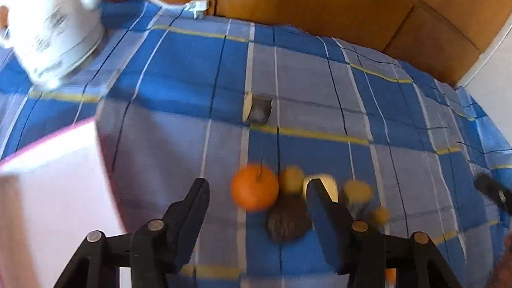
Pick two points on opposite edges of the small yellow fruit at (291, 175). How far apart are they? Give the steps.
Real size ≈ 2.7 cm
Endpoints: (291, 165), (291, 194)
Size in pixels = 194 - 165 = 29 px
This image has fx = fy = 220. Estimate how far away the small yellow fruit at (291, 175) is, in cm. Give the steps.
Distance from the camera = focal length × real size / size in pixels = 220 × 2.7 / 29 = 20.5 cm
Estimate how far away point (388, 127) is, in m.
0.296
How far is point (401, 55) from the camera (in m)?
0.438
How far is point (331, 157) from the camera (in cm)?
24.5
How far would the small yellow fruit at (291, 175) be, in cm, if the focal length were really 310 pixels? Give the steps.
Distance from the camera = focal length × real size / size in pixels = 310 × 2.7 / 29 = 28.9 cm
